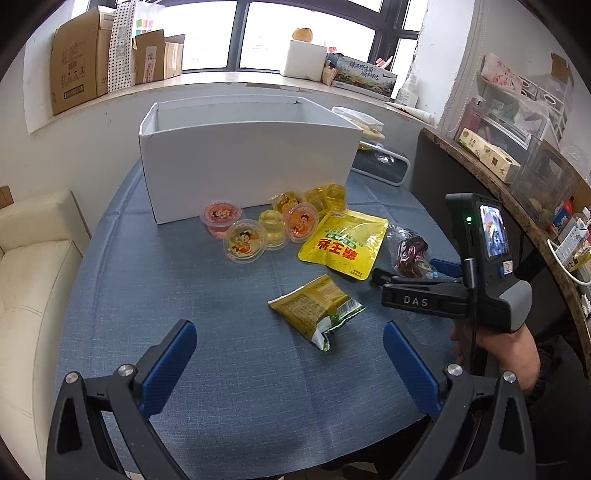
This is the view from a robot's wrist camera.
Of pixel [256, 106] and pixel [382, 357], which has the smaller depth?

Pixel [382, 357]

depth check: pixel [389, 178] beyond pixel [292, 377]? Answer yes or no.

Yes

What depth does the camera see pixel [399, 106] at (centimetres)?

67.4 centimeters

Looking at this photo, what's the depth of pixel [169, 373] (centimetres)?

7.4 centimeters

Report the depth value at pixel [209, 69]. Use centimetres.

73.3 centimeters

